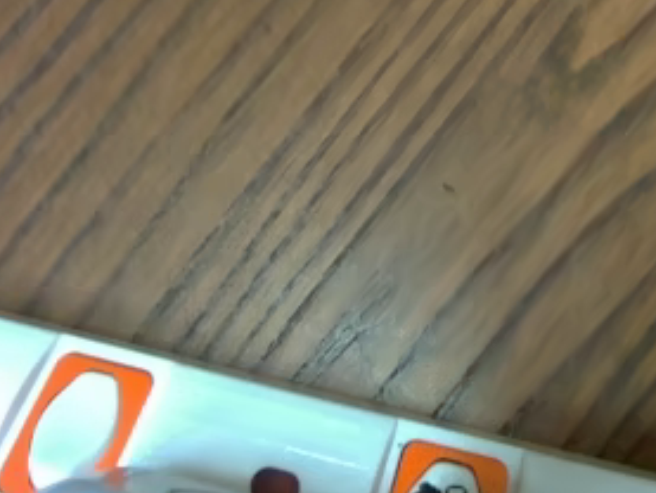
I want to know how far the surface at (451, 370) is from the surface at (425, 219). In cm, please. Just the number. 2.7
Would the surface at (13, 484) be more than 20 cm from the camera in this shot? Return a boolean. False
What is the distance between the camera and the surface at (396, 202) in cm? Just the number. 13.9
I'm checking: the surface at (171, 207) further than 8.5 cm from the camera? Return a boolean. True
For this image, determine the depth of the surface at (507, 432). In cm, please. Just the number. 12.7
